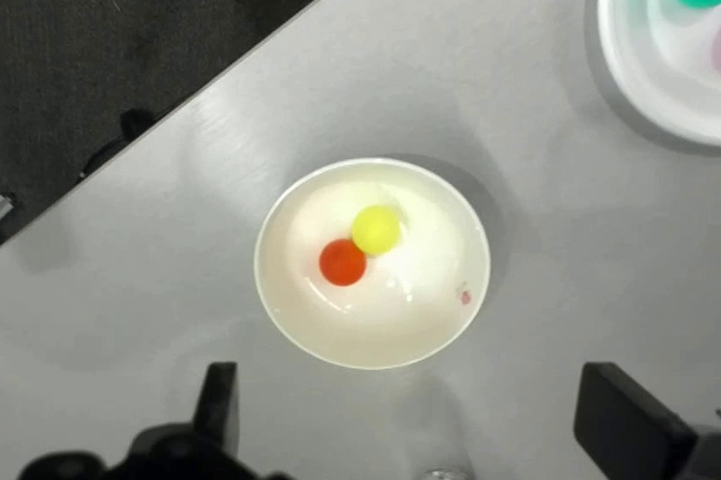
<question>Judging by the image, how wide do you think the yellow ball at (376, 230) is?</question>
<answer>3.8 centimetres</answer>
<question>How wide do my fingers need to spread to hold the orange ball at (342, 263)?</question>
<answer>3.9 centimetres</answer>
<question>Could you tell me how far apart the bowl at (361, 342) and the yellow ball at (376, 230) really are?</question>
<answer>10.1 centimetres</answer>
